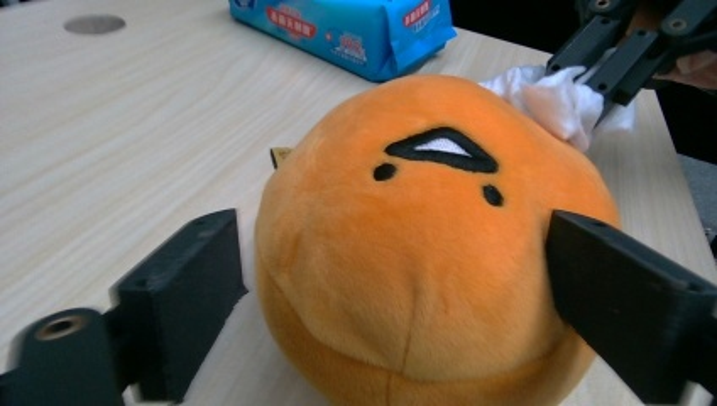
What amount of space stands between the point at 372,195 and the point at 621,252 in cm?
5.1

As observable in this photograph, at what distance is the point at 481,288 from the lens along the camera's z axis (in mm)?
86

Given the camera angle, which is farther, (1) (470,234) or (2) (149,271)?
(1) (470,234)

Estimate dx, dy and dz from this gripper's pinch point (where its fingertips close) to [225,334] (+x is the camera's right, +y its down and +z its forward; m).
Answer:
(-0.065, 0.048, 0.040)

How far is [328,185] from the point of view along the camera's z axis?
0.299 feet

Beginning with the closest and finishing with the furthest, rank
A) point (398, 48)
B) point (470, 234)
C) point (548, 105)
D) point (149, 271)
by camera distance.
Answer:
point (149, 271), point (470, 234), point (548, 105), point (398, 48)

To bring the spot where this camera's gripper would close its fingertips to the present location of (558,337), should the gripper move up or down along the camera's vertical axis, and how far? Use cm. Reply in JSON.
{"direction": "down", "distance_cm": 2.3}

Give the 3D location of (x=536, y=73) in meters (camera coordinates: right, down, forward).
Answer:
(0.073, -0.053, 0.149)

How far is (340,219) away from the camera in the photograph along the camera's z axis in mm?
83

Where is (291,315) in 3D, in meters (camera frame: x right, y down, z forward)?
(-0.016, 0.027, 0.087)

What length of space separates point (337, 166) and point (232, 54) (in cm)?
28.6

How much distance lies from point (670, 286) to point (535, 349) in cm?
2.9

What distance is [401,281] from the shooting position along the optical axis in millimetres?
74

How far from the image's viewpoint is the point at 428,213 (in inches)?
3.17

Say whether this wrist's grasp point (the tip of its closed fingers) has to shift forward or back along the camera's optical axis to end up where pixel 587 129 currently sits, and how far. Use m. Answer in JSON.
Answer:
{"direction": "forward", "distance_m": 0.021}

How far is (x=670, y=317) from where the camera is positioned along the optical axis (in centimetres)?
6.0

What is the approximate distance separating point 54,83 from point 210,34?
138mm

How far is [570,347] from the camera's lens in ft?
0.282

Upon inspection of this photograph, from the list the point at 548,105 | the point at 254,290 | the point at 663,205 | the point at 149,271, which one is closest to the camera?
the point at 149,271

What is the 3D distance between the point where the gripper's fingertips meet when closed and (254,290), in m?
0.087

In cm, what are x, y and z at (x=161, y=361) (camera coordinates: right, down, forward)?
(-3.4, 2.7, 6.2)

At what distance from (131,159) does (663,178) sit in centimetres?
36.9

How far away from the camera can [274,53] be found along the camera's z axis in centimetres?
33.8

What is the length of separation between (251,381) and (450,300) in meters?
0.104

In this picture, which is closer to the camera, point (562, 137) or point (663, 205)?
point (562, 137)

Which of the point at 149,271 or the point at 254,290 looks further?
the point at 254,290

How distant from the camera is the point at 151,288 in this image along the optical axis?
5.9cm
